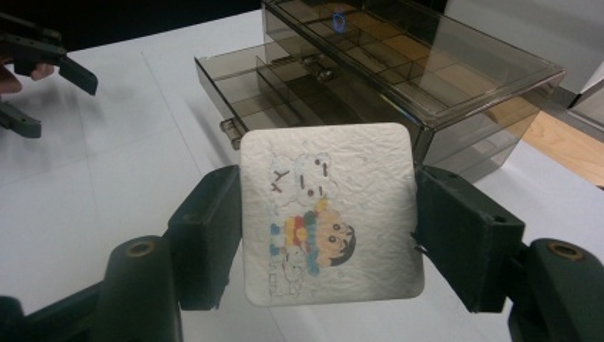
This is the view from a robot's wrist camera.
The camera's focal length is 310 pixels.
- In the camera's frame, with x right, y down, z forward, what is the (x, y, z) position of the white square tissue pack in cm?
= (0.8, 0.1, 9.0)
